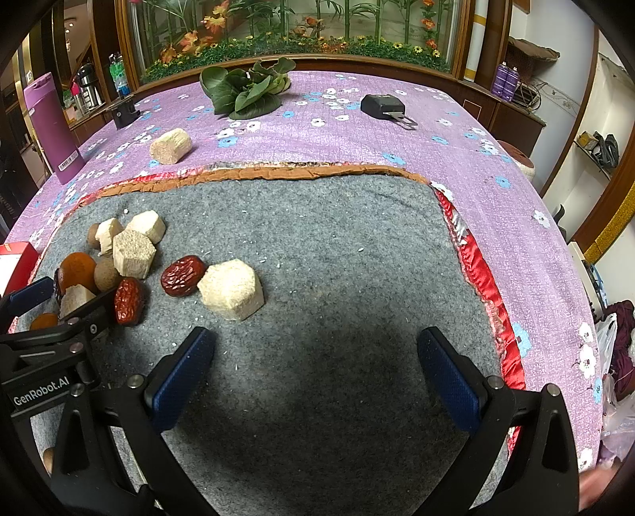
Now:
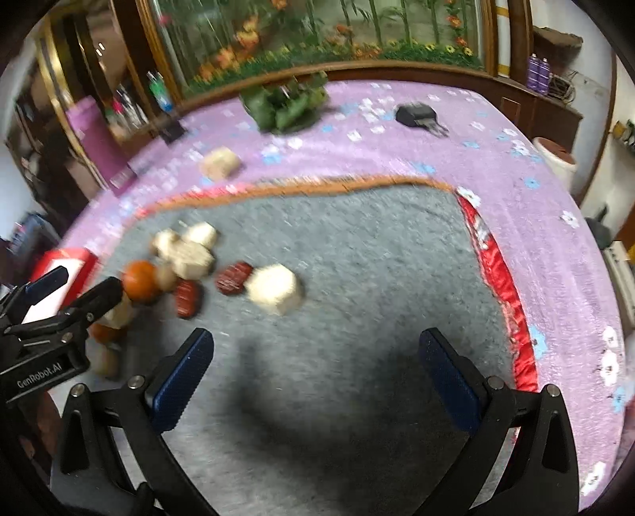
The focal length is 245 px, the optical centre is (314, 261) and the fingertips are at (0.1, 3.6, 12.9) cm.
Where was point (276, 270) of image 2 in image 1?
[233, 266]
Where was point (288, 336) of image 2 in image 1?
[250, 347]
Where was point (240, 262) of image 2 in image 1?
[190, 256]
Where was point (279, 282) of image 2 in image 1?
[237, 281]
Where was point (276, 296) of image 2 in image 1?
[233, 298]
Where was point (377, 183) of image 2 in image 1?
[347, 170]
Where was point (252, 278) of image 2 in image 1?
[205, 275]
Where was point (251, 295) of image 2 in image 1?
[203, 296]
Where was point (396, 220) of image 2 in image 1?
[368, 212]
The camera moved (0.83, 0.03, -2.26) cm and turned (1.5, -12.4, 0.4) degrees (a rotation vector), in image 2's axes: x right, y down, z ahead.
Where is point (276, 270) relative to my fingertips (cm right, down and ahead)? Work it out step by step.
Match in image 1: (233, 266)
Lens distortion: too large to triangulate
Depth ~ 13.4 cm
Right of the camera = (x - centre x) * depth / focal length = (276 - 314) * 13.4 / 245 = -2.1 cm
Down from the camera = (y - centre y) * depth / focal length = (270 - 261) * 13.4 / 245 = 0.5 cm
Offset = (right, down, depth) - fingertips = (-2.1, 0.5, 13.4) - (0.1, 3.6, 12.9) = (-2.2, -3.1, 0.5) cm
Would closing now pinch that exact spot? no
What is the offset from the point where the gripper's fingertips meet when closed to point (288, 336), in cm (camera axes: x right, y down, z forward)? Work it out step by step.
Match in image 1: (250, 347)
Lens distortion: too large to triangulate
Depth ~ 12.7 cm
Right of the camera = (x - centre x) * depth / focal length = (288 - 314) * 12.7 / 245 = -1.3 cm
Down from the camera = (y - centre y) * depth / focal length = (336 - 261) * 12.7 / 245 = 3.9 cm
Offset = (right, down, depth) - fingertips = (-1.3, 3.9, 12.7) - (0.1, 3.6, 12.9) = (-1.4, 0.3, -0.2) cm
Would closing now pinch that exact spot? yes
